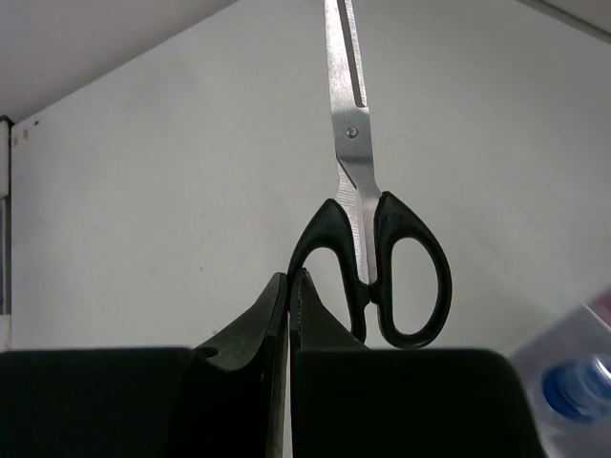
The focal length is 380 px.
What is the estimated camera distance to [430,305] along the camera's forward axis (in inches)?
11.83

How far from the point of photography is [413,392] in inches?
1.22

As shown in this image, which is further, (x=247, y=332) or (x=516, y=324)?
(x=516, y=324)

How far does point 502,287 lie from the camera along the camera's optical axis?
294 mm

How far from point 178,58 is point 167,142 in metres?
0.189

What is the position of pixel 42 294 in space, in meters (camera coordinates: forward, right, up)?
(0.411, -0.292, -0.069)

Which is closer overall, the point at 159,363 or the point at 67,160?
the point at 159,363

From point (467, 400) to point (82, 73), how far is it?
0.794m

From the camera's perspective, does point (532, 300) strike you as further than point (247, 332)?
Yes

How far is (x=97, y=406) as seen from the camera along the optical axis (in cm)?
3.1

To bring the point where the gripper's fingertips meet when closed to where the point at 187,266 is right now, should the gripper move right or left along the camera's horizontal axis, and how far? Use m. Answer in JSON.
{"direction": "left", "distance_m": 0.116}

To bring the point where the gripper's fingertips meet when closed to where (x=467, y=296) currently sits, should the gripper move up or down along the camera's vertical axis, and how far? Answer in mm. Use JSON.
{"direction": "down", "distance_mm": 32}

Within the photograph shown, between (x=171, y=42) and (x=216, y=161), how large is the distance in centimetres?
31.5

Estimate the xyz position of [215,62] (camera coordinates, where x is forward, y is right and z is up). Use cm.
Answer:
(56.0, -13.8, 25.2)

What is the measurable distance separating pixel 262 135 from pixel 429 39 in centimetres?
24.2

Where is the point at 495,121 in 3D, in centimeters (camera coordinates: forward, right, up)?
(37.8, 18.9, 11.1)

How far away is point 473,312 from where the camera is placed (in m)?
0.290

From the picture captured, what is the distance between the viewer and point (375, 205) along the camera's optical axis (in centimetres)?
14.3

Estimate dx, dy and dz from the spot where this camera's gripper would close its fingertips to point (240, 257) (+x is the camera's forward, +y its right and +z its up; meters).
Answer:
(0.221, -0.061, -0.006)

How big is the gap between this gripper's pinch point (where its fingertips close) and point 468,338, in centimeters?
19.3

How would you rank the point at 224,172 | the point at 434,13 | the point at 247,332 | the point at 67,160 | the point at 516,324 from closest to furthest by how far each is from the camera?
1. the point at 247,332
2. the point at 516,324
3. the point at 224,172
4. the point at 434,13
5. the point at 67,160

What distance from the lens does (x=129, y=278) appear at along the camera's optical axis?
39.2 cm

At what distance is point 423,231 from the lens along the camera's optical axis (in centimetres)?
14.1

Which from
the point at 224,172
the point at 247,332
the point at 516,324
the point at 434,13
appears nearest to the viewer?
the point at 247,332

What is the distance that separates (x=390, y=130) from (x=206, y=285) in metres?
0.251

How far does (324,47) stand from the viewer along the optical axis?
20.22 inches

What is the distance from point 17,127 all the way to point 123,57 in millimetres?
209
